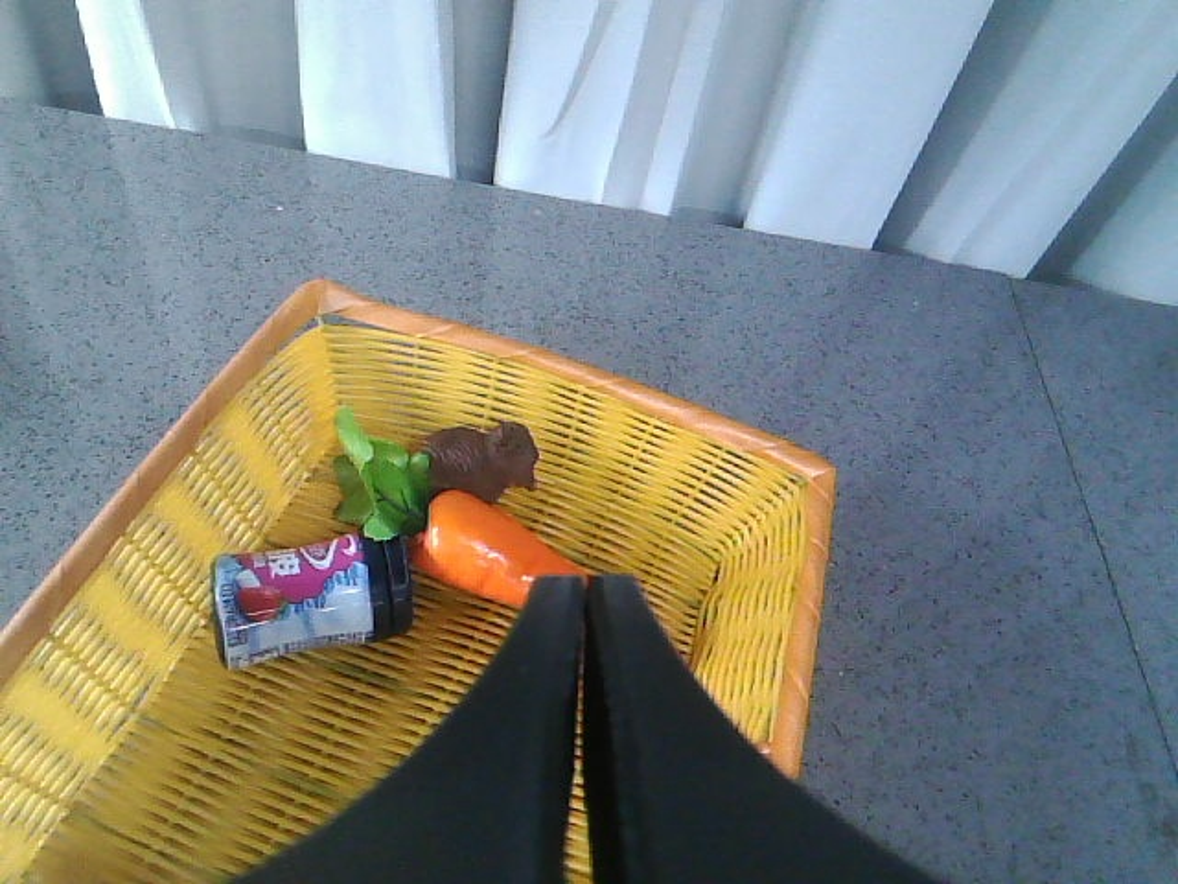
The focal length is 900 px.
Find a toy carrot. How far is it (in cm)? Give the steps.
Location: (485, 547)
Endpoints: (482, 596), (518, 519)
Size in pixels = sqrt((518 - 482)^2 + (596 - 519)^2) = 85 px
Real size ≈ 3.7 cm
Distance = focal length * real size / size in pixels = 900 * 3.7 / 85 = 39.2 cm
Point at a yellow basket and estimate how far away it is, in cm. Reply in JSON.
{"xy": [551, 376], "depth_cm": 45.7}
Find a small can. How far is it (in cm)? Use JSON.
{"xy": [302, 599], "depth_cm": 37.5}
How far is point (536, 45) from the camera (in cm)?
55.7
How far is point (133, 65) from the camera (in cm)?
58.2
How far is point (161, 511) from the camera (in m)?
0.38
